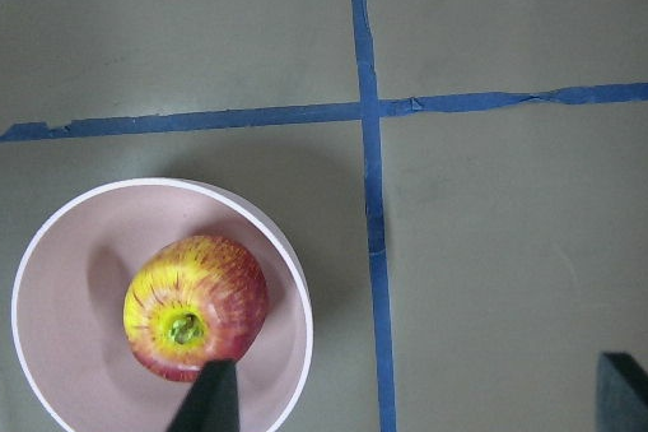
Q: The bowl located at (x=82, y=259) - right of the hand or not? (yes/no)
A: No.
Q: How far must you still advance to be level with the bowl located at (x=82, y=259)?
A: About 0.162 m.
